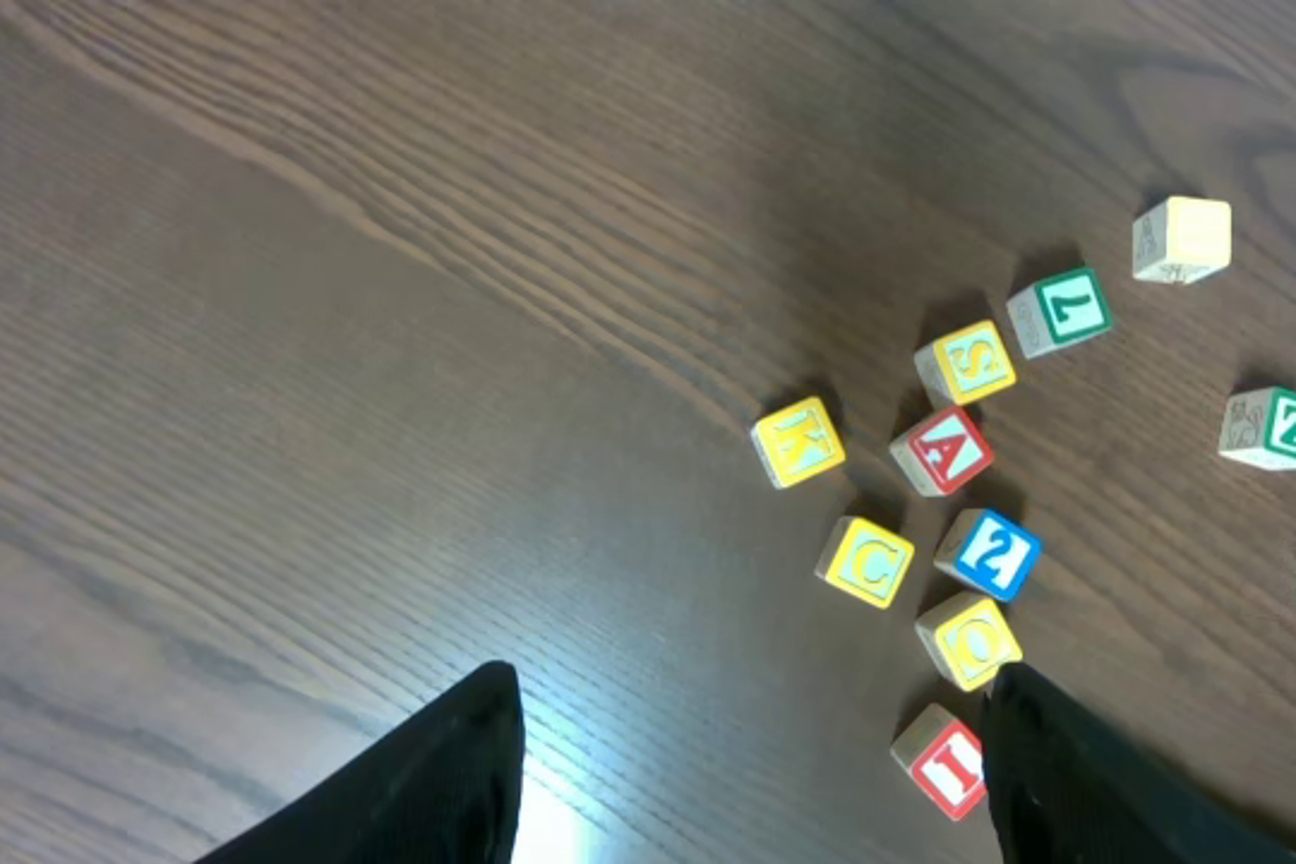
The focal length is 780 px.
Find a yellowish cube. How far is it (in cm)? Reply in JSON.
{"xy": [798, 442], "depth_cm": 32.9}
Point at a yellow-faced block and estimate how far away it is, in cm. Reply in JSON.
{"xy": [963, 363], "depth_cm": 33.8}
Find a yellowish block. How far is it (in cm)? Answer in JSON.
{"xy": [1182, 231], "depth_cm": 35.2}
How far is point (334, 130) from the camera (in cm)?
35.7
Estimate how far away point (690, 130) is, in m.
0.370
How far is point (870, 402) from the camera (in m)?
0.364
